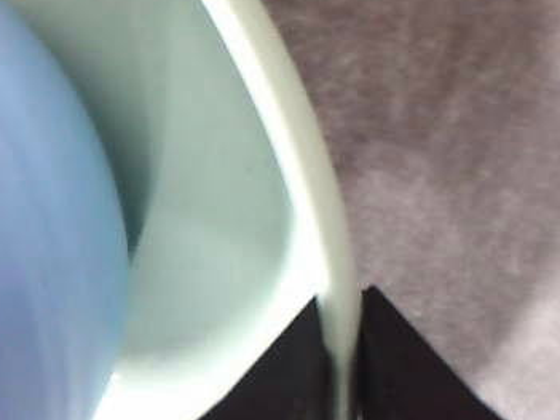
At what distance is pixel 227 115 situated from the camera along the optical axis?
0.392 ft

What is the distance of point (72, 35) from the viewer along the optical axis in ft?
0.433

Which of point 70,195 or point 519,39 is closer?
point 70,195

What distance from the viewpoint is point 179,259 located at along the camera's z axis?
13.4 cm

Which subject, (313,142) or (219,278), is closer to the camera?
(313,142)

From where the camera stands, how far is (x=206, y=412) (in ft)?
0.283

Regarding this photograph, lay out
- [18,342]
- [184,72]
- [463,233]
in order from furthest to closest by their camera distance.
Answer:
[463,233], [184,72], [18,342]

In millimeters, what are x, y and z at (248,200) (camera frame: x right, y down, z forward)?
(-5, -2, 122)

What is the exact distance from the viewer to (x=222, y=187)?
12.4 cm

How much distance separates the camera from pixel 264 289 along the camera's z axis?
0.125m

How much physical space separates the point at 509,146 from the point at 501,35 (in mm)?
21

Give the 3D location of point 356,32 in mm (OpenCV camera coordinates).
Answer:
(15, -36, 142)

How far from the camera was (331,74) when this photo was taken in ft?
0.485

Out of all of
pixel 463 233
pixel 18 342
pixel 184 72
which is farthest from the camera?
pixel 463 233

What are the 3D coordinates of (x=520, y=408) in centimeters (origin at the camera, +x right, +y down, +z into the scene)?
(5.0, 4.1, 15.0)

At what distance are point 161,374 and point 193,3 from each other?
0.070 meters

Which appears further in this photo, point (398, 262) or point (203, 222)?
point (398, 262)

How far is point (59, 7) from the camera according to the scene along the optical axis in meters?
0.131

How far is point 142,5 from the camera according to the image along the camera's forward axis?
0.121 m

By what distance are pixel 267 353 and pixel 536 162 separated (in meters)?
0.066

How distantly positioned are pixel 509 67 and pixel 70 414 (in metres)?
0.093

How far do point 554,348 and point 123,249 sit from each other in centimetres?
8.5

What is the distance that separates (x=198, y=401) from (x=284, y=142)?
61mm
